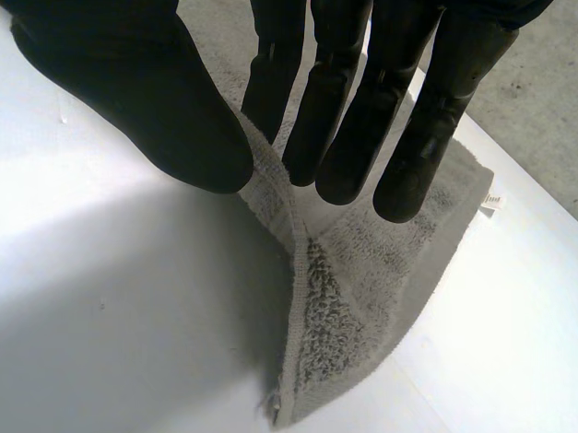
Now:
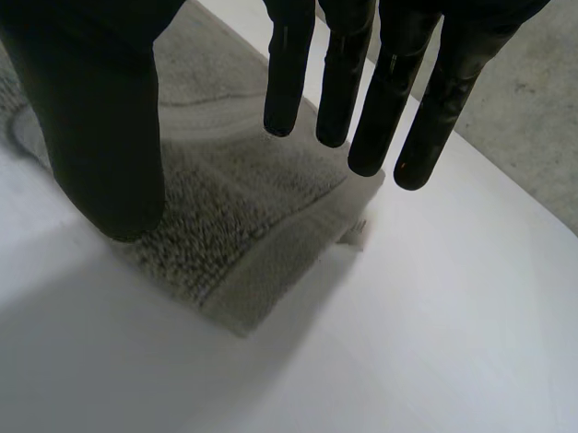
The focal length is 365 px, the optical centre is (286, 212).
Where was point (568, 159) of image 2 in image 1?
out of view
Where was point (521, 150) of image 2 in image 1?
out of view
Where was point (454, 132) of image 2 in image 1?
[560, 205]
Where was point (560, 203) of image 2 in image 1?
out of view
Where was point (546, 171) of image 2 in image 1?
out of view
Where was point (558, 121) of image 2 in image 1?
out of view
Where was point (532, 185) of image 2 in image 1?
out of view
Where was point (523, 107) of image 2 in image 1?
out of view
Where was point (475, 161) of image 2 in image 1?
out of view
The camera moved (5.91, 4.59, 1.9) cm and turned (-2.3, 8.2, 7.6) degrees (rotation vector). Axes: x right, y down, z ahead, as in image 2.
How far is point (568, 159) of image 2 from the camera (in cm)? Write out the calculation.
Match in image 1: out of view, so can't triangulate
Estimated depth ≈ 53.5 cm
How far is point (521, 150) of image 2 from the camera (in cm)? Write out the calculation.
Match in image 1: out of view, so can't triangulate
Estimated depth ≈ 56.0 cm
